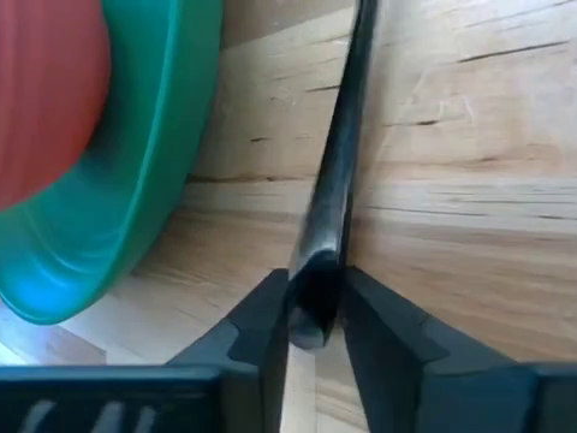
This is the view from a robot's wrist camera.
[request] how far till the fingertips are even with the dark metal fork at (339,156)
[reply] 0.006 m
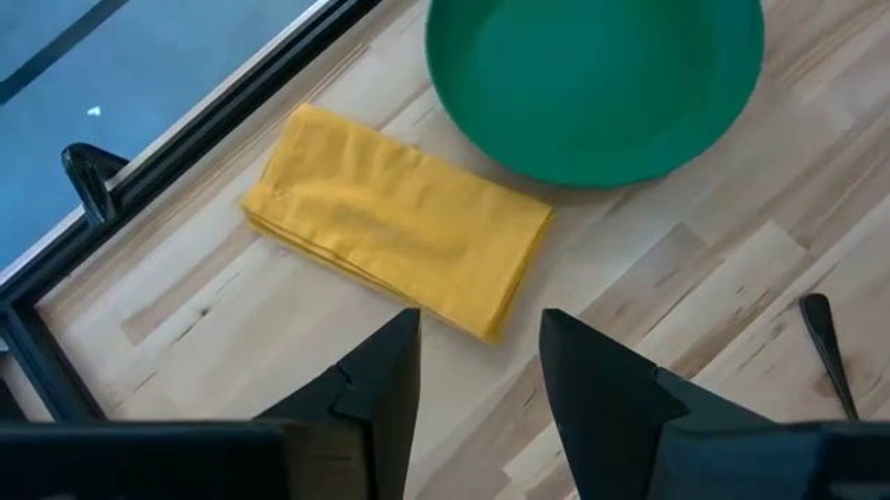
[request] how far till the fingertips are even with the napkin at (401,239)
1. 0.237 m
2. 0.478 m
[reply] 1.
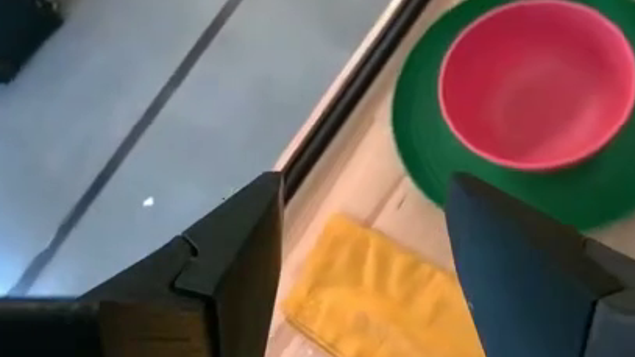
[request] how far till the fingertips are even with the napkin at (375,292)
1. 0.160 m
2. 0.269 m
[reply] 2.
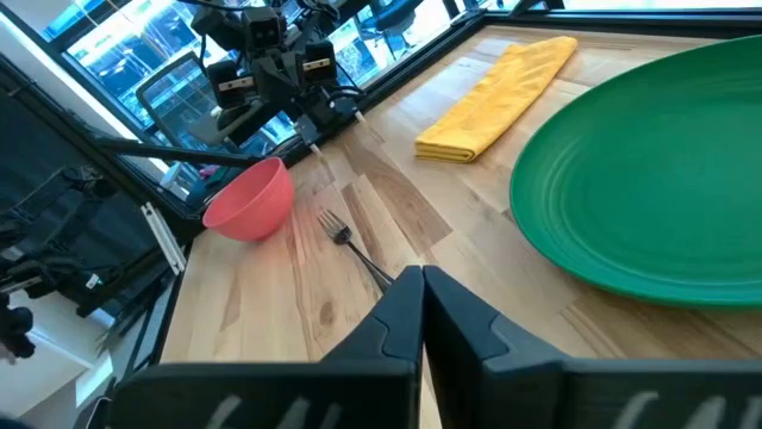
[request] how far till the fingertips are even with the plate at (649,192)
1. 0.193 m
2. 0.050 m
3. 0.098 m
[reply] 1.
